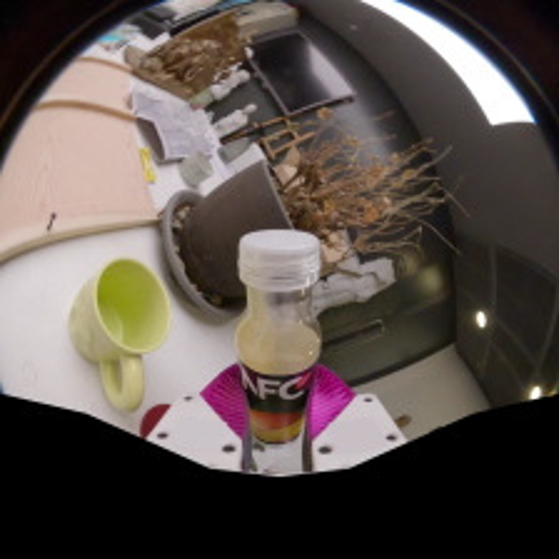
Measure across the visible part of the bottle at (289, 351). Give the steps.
Actual size ≈ 3.9 cm
Opposite edges: (238, 351), (318, 351)
Size in the image = 318 − 238 = 80 px
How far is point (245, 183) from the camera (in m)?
0.296
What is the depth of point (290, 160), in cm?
67.8
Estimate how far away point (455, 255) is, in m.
2.315
